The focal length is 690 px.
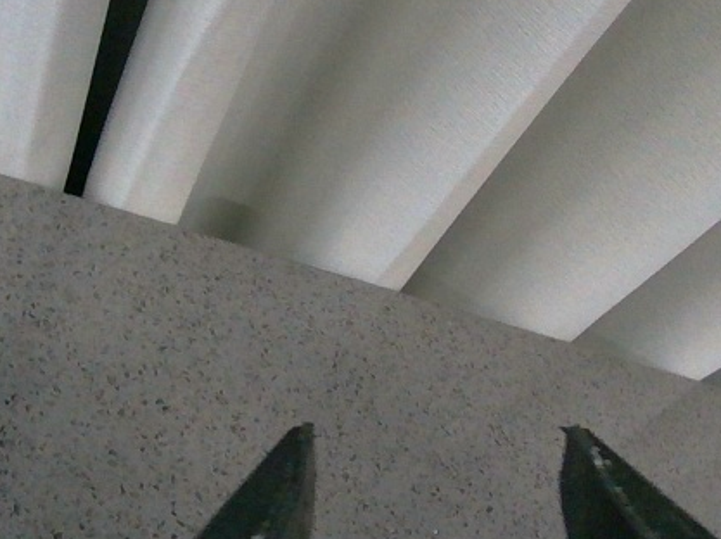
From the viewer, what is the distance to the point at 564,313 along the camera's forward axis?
16.54 inches

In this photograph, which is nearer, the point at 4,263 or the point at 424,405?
the point at 4,263

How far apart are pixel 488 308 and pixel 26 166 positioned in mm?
268

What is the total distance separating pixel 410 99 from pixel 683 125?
13.8 cm

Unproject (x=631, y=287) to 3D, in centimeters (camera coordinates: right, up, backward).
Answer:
(15.9, -1.1, -40.1)

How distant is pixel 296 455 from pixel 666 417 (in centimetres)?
41.9

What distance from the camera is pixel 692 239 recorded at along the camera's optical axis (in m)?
0.367

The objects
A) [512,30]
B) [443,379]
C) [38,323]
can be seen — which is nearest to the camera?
[38,323]

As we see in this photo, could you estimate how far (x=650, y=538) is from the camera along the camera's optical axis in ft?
0.237

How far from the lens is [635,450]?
397 mm

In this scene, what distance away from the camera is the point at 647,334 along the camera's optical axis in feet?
1.576

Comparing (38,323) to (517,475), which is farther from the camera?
(517,475)

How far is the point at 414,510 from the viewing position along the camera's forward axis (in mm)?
280

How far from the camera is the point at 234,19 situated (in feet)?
0.823

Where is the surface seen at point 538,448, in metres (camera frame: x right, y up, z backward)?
(0.093, -0.093, -0.353)

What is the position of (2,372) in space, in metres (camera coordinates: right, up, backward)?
(-0.121, -0.035, -0.231)

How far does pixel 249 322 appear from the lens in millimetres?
309

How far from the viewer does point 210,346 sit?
0.286 metres

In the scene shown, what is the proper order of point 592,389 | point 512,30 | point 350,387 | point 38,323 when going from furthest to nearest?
point 592,389
point 350,387
point 512,30
point 38,323

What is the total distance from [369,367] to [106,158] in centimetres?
15.1

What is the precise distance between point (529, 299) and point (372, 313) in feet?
0.377

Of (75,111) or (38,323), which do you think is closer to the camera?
(38,323)

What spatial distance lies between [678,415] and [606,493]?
1.384ft
